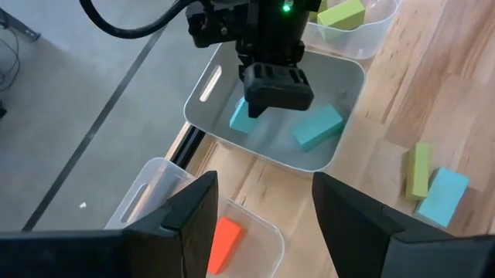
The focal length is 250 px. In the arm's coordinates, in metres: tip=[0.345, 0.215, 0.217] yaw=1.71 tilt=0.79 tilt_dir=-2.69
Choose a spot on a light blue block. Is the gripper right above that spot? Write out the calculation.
Light blue block: pixel (449, 182)
Where the gripper would land: (312, 224)
Error right in the picture ≈ 0.152 m
Error up in the picture ≈ 0.038 m
Picture right, in the arm's axes = (cos(yaw), sin(yaw)) = (cos(1.71), sin(1.71)) = (-0.139, 0.990)
Picture up, in the arm's axes = (-sin(yaw), cos(yaw)) = (-0.990, -0.139)
Move = error right × picture right + error up × picture up = 0.152 × (-0.139, 0.990) + 0.038 × (-0.990, -0.139) = (-0.059, 0.145) m
Target = tip + move = (0.345, 0.215) + (-0.059, 0.145) = (0.286, 0.360) m
Length of the move = √((-0.059)² + 0.145²) = 0.157 m
Lined up (within 0.02 m)? 0.157 ≥ 0.02, so no
